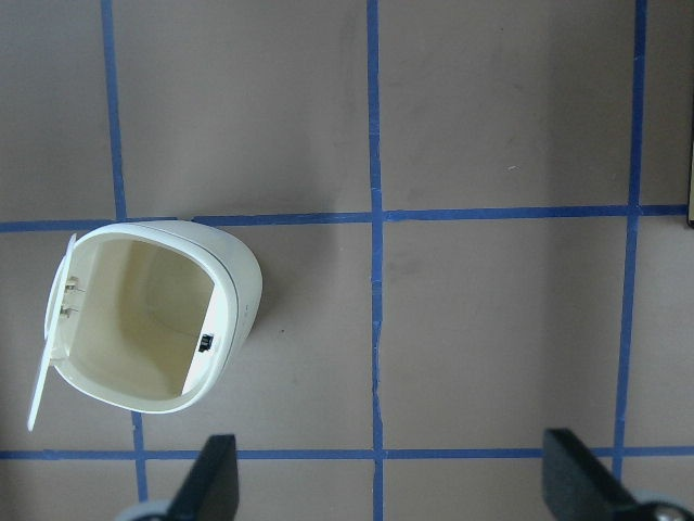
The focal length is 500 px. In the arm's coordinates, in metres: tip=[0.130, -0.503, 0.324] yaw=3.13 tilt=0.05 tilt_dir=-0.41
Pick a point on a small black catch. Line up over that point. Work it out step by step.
Small black catch: pixel (207, 344)
Spot straight below the gripper: (378, 296)
Offset right in the image: about -0.122 m
Offset up in the image: about -0.014 m
Image right, in the arm's axes = (cos(yaw), sin(yaw)) = (cos(3.13), sin(3.13)) = (-1.000, 0.012)
Image up, in the arm's axes = (-sin(yaw), cos(yaw)) = (-0.012, -1.000)
Move = offset right * image right + offset up * image up = -0.122 * (-1.000, 0.012) + (-0.014) * (-0.012, -1.000) = (0.122, 0.013) m
New position = tip + move = (0.130, -0.503) + (0.122, 0.013) = (0.252, -0.490) m
Distance to move = sqrt(0.122^2 + 0.013^2) = 0.123 m
Lined up before the move (within 0.02 m)? 0.123 >= 0.02, so no
